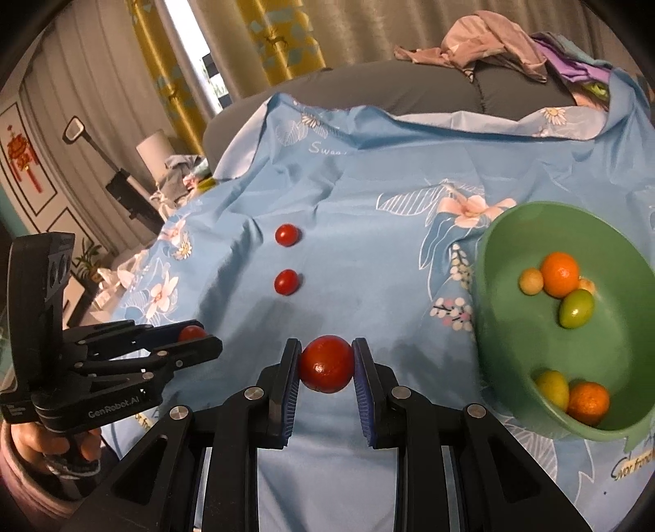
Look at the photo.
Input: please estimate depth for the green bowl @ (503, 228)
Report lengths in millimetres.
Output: Looks like 166 mm.
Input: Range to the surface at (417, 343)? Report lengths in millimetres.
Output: Approximately 190 mm.
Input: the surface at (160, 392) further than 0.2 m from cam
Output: nope
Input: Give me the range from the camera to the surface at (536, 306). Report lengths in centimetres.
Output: Estimated at 17.4 cm.
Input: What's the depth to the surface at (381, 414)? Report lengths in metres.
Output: About 0.072 m.
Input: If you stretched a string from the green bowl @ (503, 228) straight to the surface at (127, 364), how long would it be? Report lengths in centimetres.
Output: Looks like 28.1 cm.
